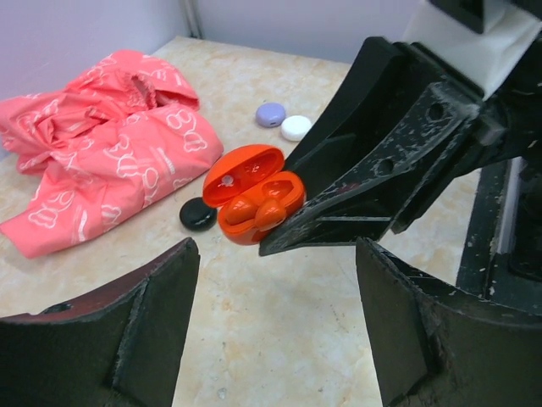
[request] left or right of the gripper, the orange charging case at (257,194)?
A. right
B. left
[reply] B.
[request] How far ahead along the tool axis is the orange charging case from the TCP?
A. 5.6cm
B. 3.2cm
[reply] B.
